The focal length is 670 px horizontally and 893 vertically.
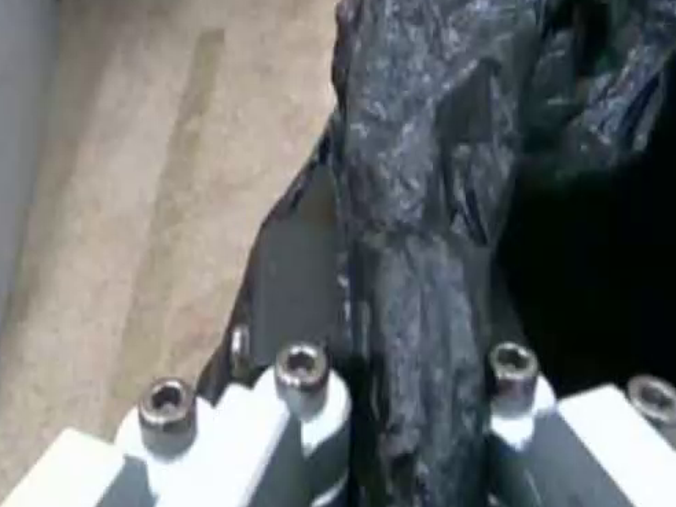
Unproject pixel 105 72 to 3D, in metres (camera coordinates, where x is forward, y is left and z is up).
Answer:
(0.931, 0.333, 0.194)

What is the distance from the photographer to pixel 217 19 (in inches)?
38.24

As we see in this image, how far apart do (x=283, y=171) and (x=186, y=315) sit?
176 mm

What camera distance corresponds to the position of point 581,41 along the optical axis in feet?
0.42

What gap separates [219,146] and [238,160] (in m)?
0.04

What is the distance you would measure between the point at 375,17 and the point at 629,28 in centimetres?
5.7

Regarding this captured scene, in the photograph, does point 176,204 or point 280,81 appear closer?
point 176,204

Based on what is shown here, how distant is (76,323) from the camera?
2.072 ft

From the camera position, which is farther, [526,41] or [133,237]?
[133,237]

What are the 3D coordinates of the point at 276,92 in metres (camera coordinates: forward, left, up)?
(0.825, 0.077, 0.150)

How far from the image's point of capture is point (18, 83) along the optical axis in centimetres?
75.9

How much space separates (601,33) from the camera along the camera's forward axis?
0.13 m

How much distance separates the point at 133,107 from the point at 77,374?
1.141 feet

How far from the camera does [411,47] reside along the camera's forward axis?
0.10m

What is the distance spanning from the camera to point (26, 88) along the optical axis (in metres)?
0.79

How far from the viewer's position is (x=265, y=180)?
72.1 centimetres
